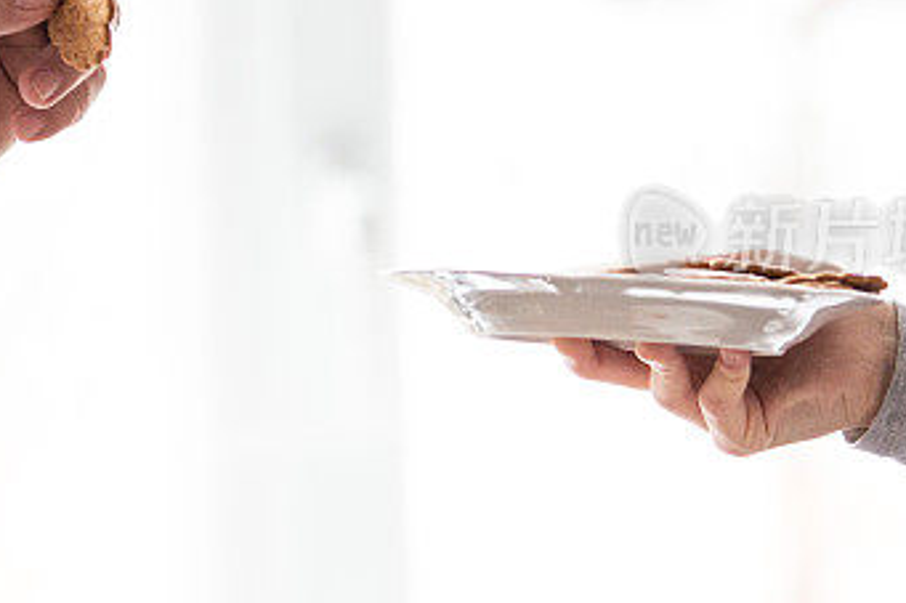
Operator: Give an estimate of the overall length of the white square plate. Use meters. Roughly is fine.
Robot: roughly 0.2 m
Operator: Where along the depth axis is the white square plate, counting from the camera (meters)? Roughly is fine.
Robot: roughly 1.5 m
